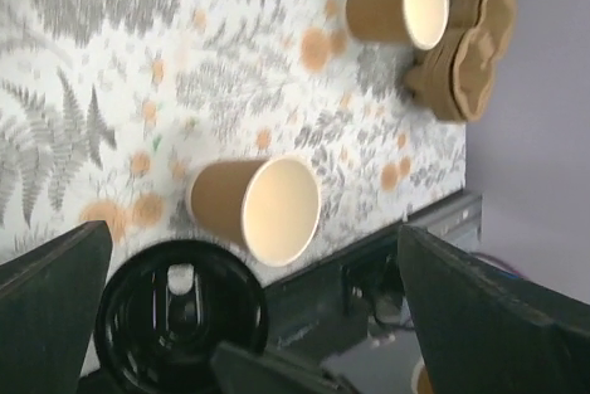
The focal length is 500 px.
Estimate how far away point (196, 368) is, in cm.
26.1
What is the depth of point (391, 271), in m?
0.663
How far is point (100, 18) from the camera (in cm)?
36.5
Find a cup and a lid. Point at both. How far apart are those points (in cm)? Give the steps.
Cup: at (259, 204), depth: about 42.8 cm
Lid: at (184, 296), depth: about 26.1 cm
Difference in the image plane: about 5.6 cm
Depth difference = 42.8 - 26.1 = 16.7 cm
Total distance = sqrt(difference in the image plane^2 + depth difference^2) = sqrt(5.6^2 + 16.7^2) = 17.6 cm
